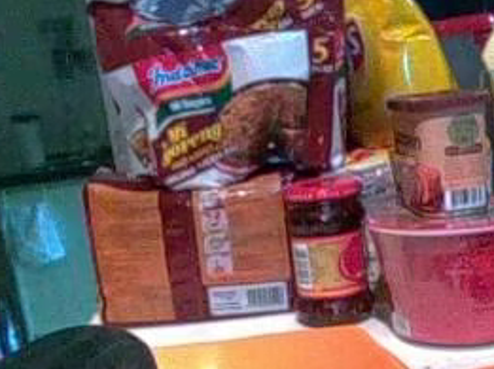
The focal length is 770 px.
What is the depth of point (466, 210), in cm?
50.9
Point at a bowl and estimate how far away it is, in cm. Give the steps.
Pixel: (466, 277)
Edge pixels: (463, 217), (477, 345)
Apparent span = √((477 - 463)² + (345 - 217)²) = 129 px
Actual span ≈ 8.3 cm
Distance = focal length × actual span / apparent span = 770 × 8.3 / 129 = 49.5 cm
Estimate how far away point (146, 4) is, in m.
0.60
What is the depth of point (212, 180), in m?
0.59
